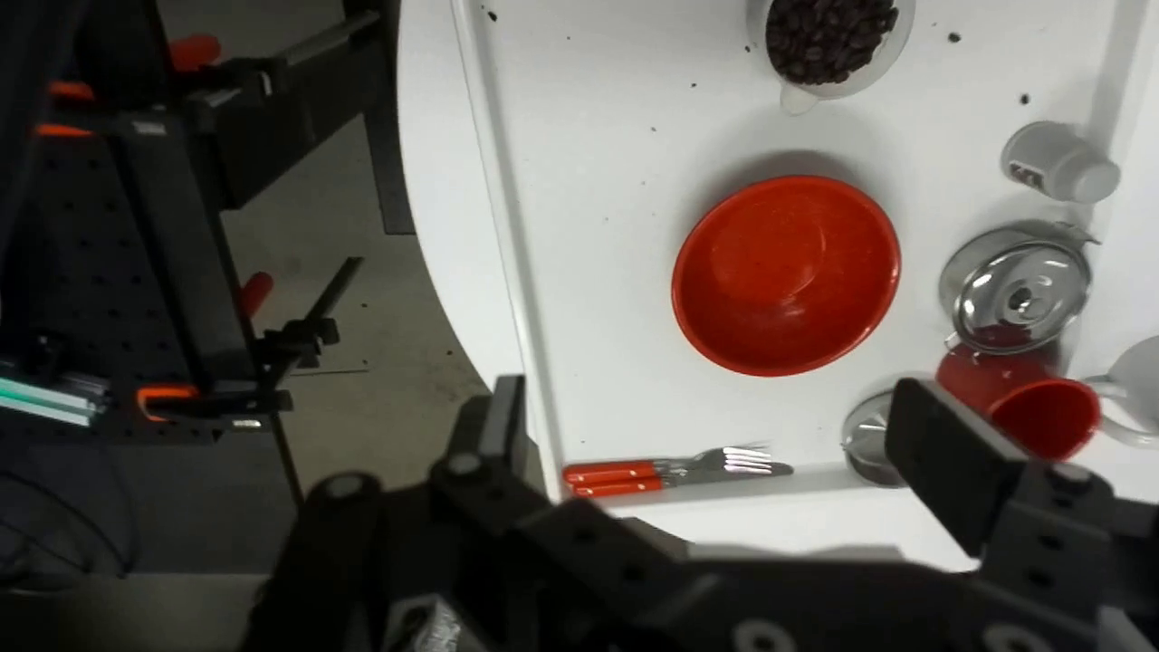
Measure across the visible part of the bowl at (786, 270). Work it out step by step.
Physical span ≈ 16.3 cm
Opposite edges: (674, 313), (896, 239)
Apparent span = sqrt((896 - 674)^2 + (313 - 239)^2) = 234 px
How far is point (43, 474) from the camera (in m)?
0.539
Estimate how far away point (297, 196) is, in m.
1.301
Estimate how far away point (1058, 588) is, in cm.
8.4
